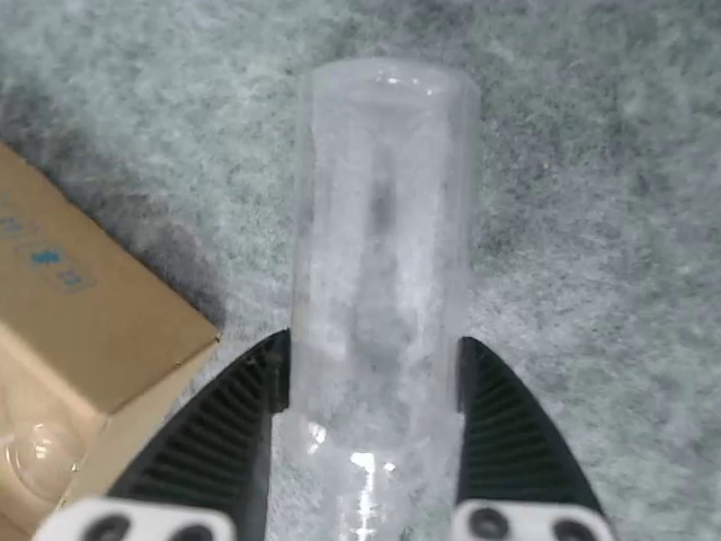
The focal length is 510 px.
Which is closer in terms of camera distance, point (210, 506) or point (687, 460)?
point (210, 506)

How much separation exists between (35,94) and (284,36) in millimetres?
90

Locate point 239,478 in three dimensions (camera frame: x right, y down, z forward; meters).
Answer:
(-0.023, 0.036, 0.089)

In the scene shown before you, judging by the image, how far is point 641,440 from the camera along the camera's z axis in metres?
0.141

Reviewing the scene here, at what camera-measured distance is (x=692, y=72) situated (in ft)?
0.381

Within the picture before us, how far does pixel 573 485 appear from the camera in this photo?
0.274 ft

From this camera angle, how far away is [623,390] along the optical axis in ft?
0.456

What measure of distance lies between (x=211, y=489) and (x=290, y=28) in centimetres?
11.5

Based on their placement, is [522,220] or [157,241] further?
[157,241]

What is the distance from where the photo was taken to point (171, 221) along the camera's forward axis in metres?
0.164

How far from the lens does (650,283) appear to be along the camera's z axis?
13.0 cm

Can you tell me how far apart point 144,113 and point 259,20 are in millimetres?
47

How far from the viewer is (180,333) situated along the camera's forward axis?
15.5 centimetres

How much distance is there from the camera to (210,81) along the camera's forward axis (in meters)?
0.148

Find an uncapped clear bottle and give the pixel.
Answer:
[384, 203]

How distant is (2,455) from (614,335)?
0.801ft

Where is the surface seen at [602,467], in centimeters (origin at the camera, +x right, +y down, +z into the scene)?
(6.6, 5.6, 14.6)

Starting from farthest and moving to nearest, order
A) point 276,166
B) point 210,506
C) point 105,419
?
point 276,166, point 105,419, point 210,506
